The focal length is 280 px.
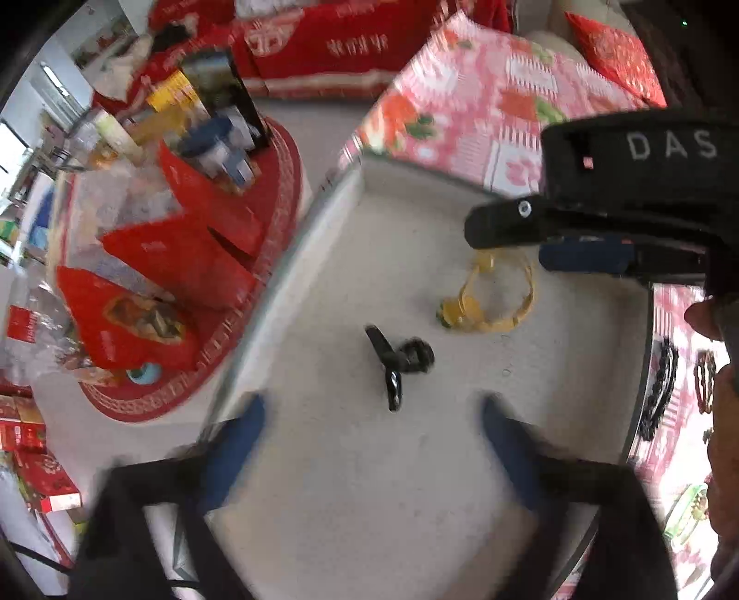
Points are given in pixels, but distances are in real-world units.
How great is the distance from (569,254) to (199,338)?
0.446m

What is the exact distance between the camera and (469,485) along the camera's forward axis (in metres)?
0.122

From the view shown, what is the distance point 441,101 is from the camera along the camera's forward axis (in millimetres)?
208

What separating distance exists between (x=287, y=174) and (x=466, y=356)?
453mm

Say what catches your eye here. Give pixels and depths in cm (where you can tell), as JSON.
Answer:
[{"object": "red-covered sofa", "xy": [350, 41]}, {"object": "grey tray", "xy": [295, 258], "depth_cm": 13.3}, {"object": "round red mat", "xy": [225, 336], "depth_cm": 37.1}, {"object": "yellow hair tie", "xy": [485, 300]}]

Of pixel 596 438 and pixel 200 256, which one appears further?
pixel 200 256

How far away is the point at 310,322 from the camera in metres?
0.154

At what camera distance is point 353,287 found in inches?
6.19

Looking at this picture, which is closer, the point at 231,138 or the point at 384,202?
the point at 384,202

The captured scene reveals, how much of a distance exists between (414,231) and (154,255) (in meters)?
0.275

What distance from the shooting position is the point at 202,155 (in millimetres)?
321

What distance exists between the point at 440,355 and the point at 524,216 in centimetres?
8.4

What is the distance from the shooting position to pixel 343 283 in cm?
15.8

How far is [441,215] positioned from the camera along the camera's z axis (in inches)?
6.45

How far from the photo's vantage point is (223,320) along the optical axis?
0.377m

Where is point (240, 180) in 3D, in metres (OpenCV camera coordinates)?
(-0.223, -0.229, 0.407)

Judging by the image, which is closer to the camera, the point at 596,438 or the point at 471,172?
the point at 596,438

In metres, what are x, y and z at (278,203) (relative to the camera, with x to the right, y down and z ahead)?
(-0.154, -0.184, 0.425)
